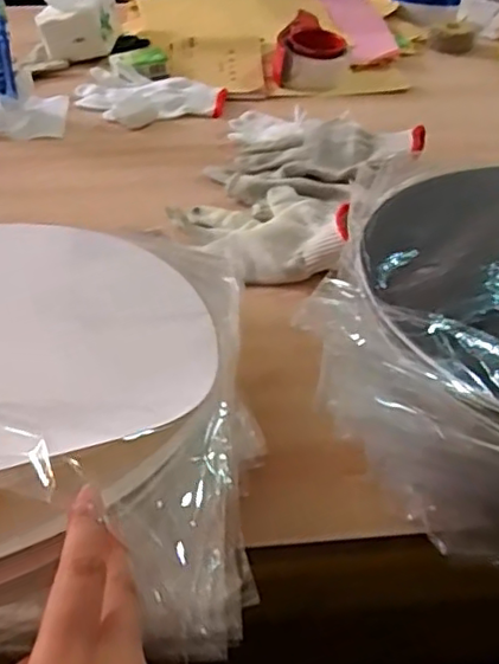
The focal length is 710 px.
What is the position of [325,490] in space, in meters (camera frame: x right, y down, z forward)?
(0.044, 0.093, 0.432)

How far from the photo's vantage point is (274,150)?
29.72 inches

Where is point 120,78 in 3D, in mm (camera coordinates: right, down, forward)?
(-175, -343, 929)

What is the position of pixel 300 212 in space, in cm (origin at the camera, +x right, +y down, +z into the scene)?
(4.5, -10.7, 63.0)

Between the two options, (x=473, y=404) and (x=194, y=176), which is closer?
(x=473, y=404)

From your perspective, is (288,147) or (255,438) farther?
(288,147)

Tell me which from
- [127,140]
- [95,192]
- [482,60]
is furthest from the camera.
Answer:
[482,60]

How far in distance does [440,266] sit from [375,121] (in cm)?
49.9

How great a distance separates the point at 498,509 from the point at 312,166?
432 mm

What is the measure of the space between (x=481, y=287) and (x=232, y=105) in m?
0.588

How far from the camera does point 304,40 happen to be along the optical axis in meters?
0.950

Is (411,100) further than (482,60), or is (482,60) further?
(482,60)

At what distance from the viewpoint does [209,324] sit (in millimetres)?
440

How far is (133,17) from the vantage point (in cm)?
123.5

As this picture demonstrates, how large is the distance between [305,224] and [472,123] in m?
0.395

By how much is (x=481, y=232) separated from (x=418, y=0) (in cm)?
92.4

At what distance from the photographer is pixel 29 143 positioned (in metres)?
0.791

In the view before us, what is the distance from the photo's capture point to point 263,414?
48.3 centimetres

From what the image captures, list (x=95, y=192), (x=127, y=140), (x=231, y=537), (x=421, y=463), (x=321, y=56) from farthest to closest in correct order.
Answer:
1. (x=321, y=56)
2. (x=127, y=140)
3. (x=95, y=192)
4. (x=421, y=463)
5. (x=231, y=537)

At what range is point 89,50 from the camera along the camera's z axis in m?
1.007

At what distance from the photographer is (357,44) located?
1060 mm

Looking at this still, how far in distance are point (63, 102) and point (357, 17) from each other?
55.0cm

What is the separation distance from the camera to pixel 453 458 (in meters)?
0.365
